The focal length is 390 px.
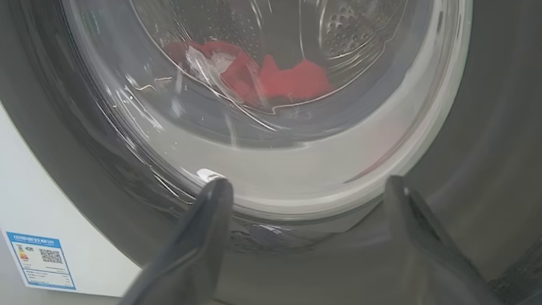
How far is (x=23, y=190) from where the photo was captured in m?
0.467

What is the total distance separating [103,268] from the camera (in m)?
0.546

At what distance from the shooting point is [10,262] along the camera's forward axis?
2.103ft

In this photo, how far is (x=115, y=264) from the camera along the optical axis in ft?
1.770

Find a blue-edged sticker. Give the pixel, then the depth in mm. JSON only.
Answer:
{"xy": [42, 259], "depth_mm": 545}

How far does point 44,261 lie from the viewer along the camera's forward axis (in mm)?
547

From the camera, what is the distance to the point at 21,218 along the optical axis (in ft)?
1.636
